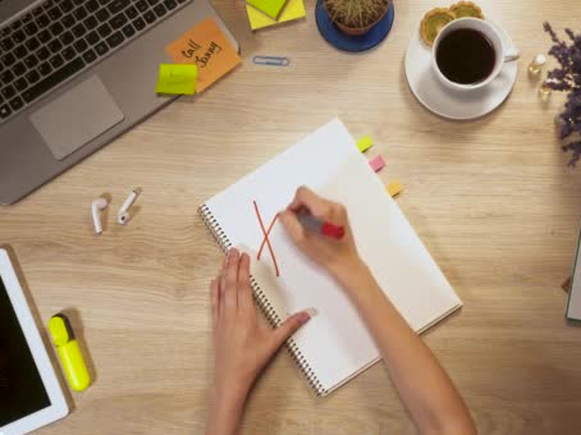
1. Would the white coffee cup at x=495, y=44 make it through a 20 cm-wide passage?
yep
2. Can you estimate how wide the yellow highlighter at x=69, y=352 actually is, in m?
0.028 m
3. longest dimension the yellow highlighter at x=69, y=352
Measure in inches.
4.1 in
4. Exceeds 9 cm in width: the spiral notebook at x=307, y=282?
yep
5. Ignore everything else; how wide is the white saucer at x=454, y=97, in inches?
5.5 in
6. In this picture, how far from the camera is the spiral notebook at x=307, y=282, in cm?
107.6 cm
